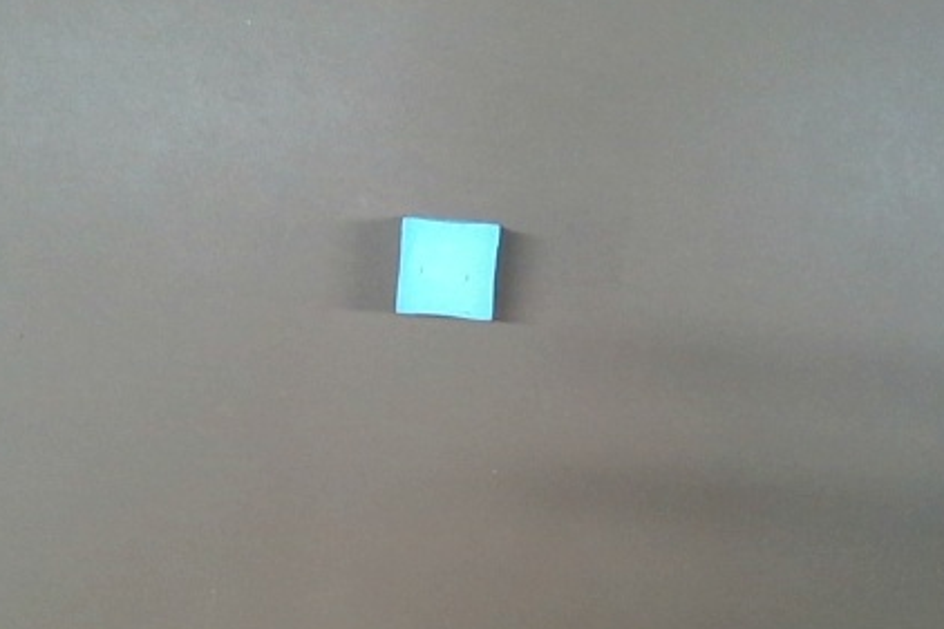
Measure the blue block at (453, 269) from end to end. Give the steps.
True size ≈ 6.0 cm
Opposite edges: (398, 265), (494, 272)
Size in the image = √((494 − 398)² + (272 − 265)²) = 96 px
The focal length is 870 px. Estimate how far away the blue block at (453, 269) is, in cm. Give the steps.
Depth = focal length × true size ÷ size in the image = 870 × 6.0 ÷ 96 = 54.4 cm
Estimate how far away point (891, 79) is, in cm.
55.9
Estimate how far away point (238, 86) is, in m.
0.575
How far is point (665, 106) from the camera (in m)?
0.568
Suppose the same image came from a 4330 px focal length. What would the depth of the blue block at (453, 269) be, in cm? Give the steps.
Depth = focal length × true size ÷ size in the image = 4330 × 6.0 ÷ 96 = 270.6 cm
